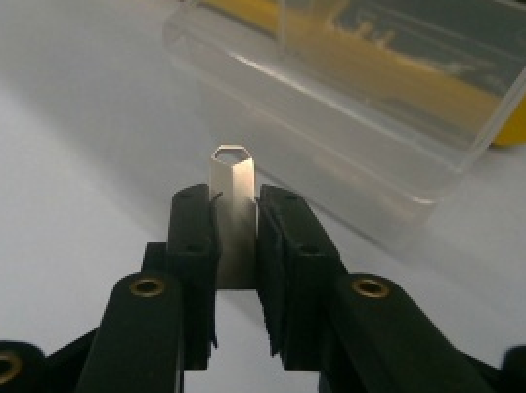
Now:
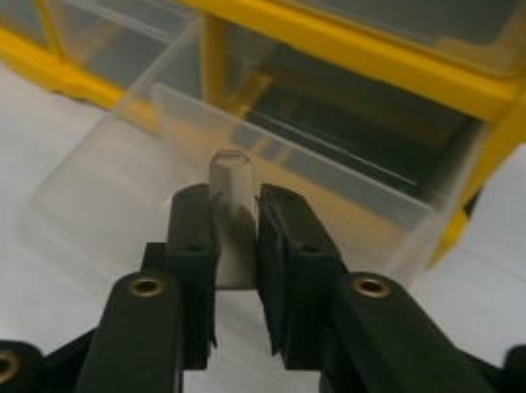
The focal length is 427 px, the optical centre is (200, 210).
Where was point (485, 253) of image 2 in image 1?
out of view
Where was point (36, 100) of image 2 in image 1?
[143, 0]
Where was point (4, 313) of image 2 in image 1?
[118, 169]
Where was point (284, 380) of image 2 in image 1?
[375, 235]
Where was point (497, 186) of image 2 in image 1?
out of view
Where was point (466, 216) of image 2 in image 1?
out of view
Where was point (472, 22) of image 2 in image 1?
out of view
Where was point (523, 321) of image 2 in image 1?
out of view
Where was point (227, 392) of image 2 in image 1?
hidden
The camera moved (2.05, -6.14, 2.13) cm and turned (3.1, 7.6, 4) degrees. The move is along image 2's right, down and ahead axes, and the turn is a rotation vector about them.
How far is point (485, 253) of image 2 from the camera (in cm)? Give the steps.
Match in image 1: out of view, so can't triangulate
Depth by eye ≈ 23.1 cm
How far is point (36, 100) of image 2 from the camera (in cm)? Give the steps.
Match in image 1: (143, 0)
Lens distortion: small
With the camera's turn undone = (143, 0) rotated by (-3.1, -7.6, -4) degrees = (72, 29)
Shift in y = 29 - 100 = -71 px
Pixels from centre = 29 - 210 = -181 px
Depth = (focal length × move down - pixels from centre × move ahead) / shift = (427 × (-6.14) - (-181) × 2.13) / (-71) = (-2621.78 - (-385.53)) / (-71) = -2236.25 / (-71) = 31.5 cm
